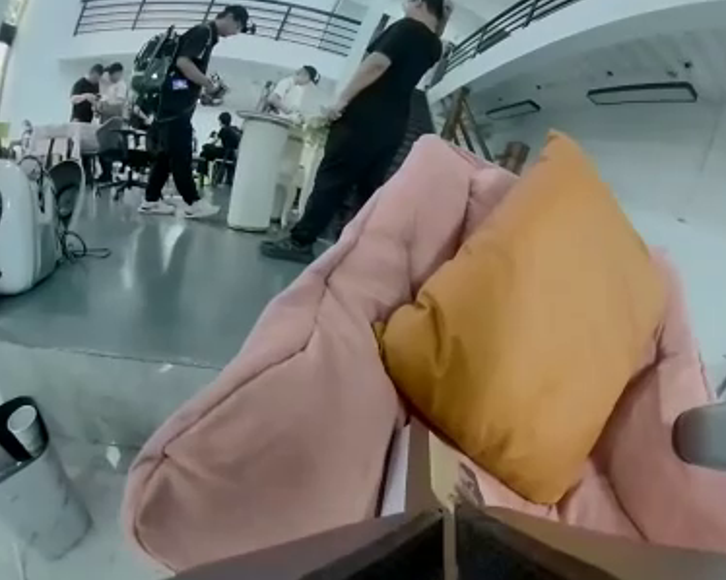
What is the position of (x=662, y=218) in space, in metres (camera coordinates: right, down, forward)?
(2.565, -0.847, 1.819)

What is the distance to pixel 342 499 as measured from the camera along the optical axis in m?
0.139

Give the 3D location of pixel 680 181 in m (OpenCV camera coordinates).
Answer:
(2.657, -1.211, 1.685)

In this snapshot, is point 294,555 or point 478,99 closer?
point 294,555

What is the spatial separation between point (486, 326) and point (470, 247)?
4.19 inches

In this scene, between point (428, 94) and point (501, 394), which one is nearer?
point (501, 394)

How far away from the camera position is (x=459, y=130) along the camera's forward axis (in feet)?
12.472

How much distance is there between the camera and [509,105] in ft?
11.919

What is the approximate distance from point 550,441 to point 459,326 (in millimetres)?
202

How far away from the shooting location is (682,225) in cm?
162.2

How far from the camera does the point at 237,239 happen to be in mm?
1847

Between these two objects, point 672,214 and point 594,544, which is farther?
point 672,214

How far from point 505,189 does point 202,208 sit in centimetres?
222.0

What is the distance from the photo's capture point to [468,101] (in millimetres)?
4170

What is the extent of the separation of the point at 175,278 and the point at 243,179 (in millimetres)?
1077

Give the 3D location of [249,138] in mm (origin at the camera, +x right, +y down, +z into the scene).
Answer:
(-741, -969, 1890)

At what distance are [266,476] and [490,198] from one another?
0.578 meters

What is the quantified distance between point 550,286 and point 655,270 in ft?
0.967

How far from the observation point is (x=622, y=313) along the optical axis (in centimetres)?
31.8

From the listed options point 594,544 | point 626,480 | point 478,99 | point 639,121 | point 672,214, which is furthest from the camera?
point 478,99

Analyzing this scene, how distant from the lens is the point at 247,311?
98.7cm

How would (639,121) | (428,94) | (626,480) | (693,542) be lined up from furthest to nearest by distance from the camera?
(428,94)
(639,121)
(626,480)
(693,542)

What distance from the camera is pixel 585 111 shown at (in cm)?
291.4
